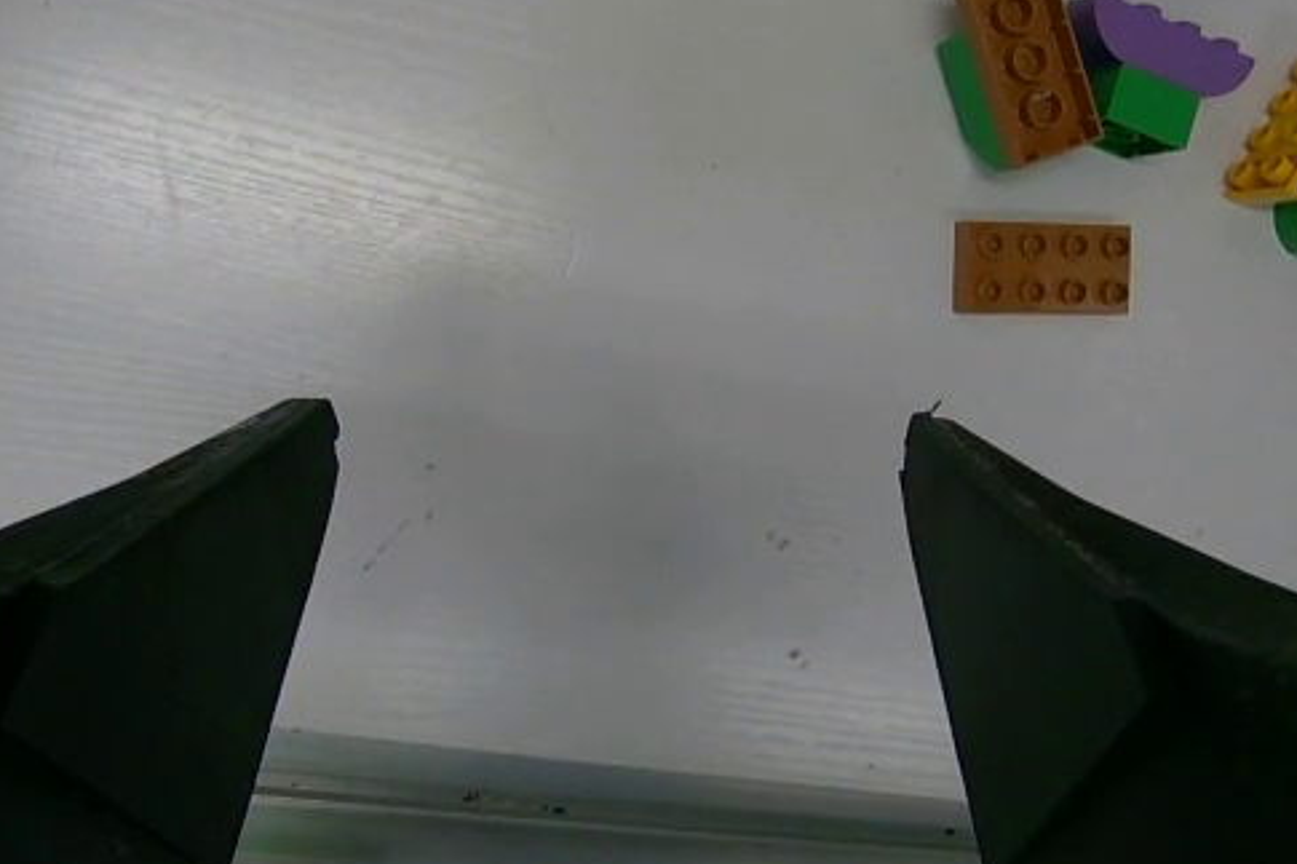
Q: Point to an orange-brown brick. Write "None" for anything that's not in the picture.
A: <1025, 60>
